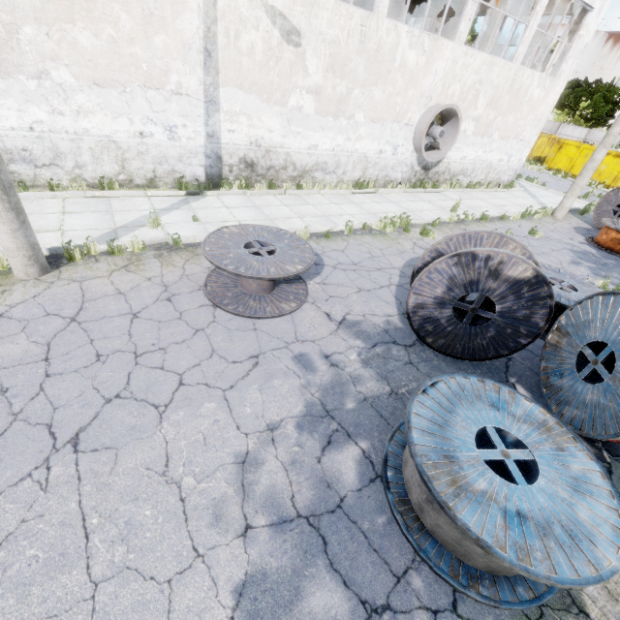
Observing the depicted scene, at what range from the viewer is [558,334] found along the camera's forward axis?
5172 mm

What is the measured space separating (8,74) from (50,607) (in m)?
9.95

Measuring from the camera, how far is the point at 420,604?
2.82m

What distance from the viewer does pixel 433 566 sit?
3.02 metres

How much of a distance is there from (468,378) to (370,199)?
1011 cm

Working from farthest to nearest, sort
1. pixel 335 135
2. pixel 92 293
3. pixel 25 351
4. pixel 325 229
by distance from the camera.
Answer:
pixel 335 135 → pixel 325 229 → pixel 92 293 → pixel 25 351

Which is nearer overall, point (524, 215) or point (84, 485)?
point (84, 485)

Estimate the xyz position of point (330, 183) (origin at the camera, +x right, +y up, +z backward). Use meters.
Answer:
(0.84, 5.07, -12.44)

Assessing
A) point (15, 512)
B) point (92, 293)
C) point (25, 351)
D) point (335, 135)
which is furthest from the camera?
point (335, 135)

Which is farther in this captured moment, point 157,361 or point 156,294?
point 156,294

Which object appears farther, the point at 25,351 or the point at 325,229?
the point at 325,229

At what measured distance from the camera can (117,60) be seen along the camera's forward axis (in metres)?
7.60

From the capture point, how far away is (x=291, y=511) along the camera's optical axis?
3.25m

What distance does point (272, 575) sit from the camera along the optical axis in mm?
2809

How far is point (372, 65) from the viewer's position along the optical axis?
1073 cm

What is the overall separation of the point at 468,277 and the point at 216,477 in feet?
14.3

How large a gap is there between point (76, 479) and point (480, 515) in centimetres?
389

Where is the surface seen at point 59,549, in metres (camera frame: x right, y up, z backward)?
(-2.19, -2.10, -2.71)

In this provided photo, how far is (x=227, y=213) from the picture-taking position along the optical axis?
905 cm

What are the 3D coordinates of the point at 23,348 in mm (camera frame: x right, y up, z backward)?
(-3953, -528, -4281)

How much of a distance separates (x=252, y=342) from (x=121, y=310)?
2265 millimetres

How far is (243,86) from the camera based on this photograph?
9227 mm

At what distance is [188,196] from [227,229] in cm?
439
